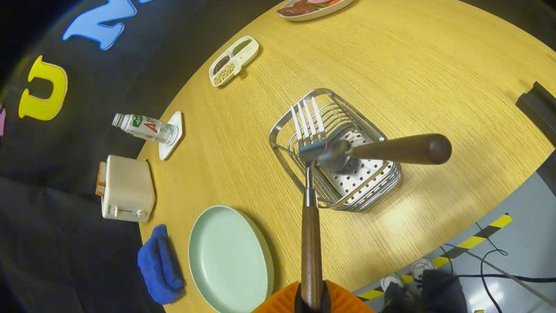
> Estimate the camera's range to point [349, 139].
9.8 in.
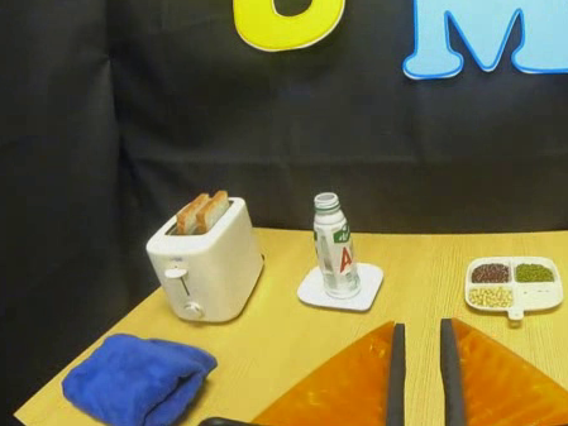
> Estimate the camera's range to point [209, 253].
17.4 in.
